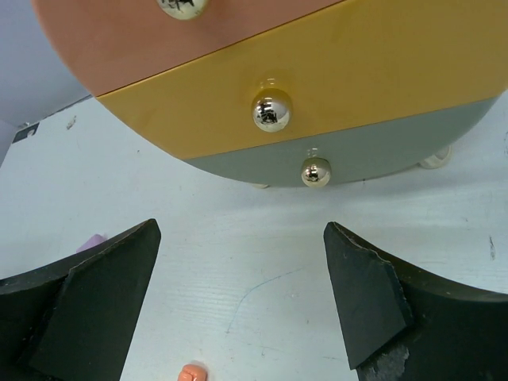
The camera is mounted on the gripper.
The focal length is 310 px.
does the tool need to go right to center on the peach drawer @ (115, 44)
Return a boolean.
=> false
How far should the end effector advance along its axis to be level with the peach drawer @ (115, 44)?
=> Approx. 0.072 metres.
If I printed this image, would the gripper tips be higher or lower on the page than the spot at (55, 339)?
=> Higher.
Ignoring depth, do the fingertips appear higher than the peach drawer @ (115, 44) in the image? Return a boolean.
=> False.
